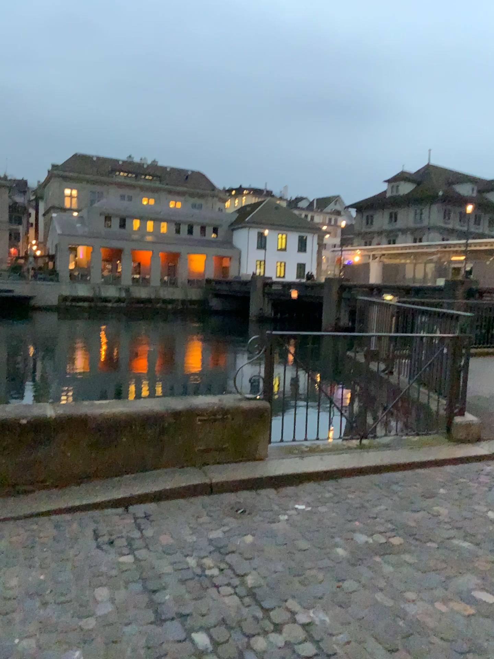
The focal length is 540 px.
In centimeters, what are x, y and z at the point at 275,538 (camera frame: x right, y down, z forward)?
(17, 124, 313)

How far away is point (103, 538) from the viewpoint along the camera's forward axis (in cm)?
307

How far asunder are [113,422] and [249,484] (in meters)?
1.11

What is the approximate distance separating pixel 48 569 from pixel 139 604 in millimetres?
592

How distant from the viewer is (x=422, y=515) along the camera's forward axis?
3.52 metres

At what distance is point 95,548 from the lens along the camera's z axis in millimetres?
2947

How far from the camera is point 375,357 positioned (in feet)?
16.3

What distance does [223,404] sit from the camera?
4.30 m

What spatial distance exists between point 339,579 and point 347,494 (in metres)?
1.23

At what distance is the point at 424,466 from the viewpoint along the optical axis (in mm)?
4609

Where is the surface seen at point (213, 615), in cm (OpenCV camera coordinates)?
(-14, 126, 234)

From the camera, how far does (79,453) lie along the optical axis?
12.8 feet

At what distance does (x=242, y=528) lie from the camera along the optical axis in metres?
3.27

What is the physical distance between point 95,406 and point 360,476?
211cm

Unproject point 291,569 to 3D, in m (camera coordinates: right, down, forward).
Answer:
(0.23, 1.25, 2.76)

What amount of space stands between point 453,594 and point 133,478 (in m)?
2.25

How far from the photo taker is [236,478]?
161 inches
